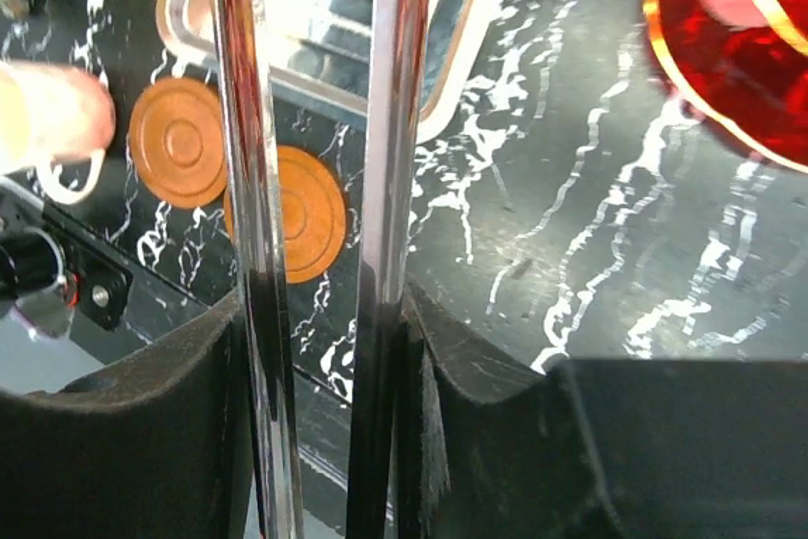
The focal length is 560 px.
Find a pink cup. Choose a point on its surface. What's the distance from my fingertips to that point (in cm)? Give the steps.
Where the fingertips would meet: pixel (328, 281), depth ≈ 14.9 cm
Pink cup: pixel (40, 116), depth ≈ 41.7 cm
Ahead = object depth − fingertip depth = 41.7 − 14.9 = 26.8 cm
Right of the fingertips ≈ -23.4 cm
Down from the fingertips ≈ -9.5 cm
Total distance = √(ahead² + right² + down²) = √(26.8² + (-23.4)² + (-9.5)²) = 36.8 cm
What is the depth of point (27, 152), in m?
0.423
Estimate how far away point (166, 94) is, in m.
0.456
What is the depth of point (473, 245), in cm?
39.3
